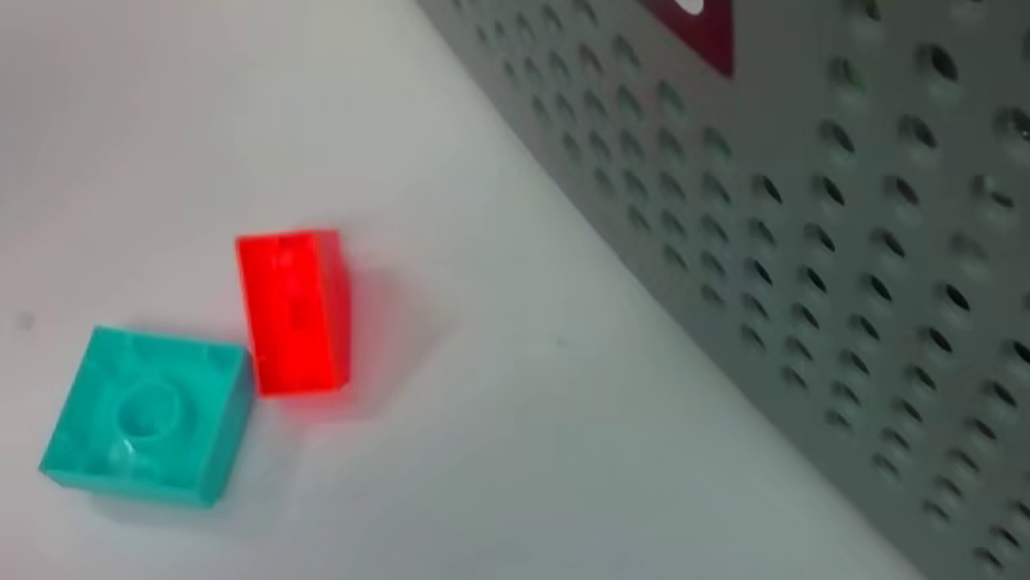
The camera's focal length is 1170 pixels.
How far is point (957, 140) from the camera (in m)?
0.11
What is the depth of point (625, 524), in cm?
22.1
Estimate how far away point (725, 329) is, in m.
0.20
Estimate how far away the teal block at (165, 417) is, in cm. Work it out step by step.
Actual span: about 3.3 cm
Opposite edges: (64, 403), (244, 429)
Span in the image = sqrt((244 - 64)^2 + (429 - 403)^2) = 182 px
Depth = focal length * actual span / span in the image = 1170 * 3.3 / 182 = 21.2 cm
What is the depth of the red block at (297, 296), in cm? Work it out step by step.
Actual span: about 3.1 cm
Opposite edges: (289, 232), (310, 395)
Span in the image = sqrt((310 - 289)^2 + (395 - 232)^2) = 164 px
Depth = focal length * actual span / span in the image = 1170 * 3.1 / 164 = 22.1 cm
